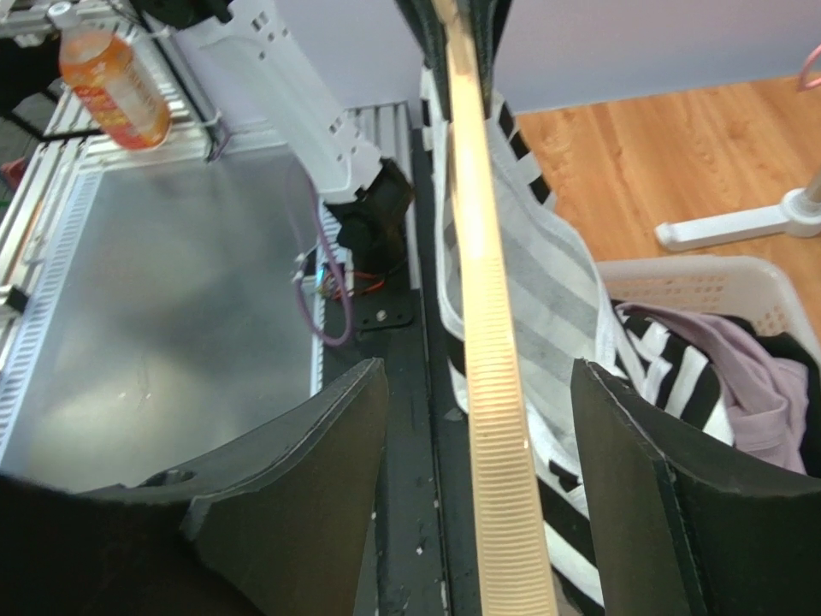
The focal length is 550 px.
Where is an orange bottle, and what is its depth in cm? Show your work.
Position in the image: (112, 78)
Edge pixels: (78, 96), (133, 53)
Size in pixels = √((133 - 78)² + (96 - 53)²) = 70 px
Physical size ≈ 9.6 cm
Depth = focal length · physical size / size in pixels = 550 · 9.6 / 70 = 75.4 cm
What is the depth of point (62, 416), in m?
0.62
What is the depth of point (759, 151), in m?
0.76
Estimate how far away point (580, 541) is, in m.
0.37
